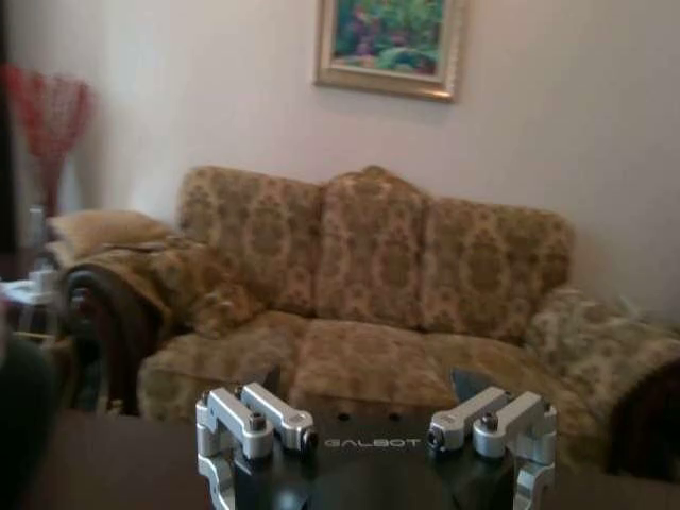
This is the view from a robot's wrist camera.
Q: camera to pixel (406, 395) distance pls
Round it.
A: Depth: 1.2 meters.
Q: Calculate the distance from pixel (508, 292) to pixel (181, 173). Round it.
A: Approximately 1.9 meters.
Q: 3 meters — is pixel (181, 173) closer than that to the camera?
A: Yes
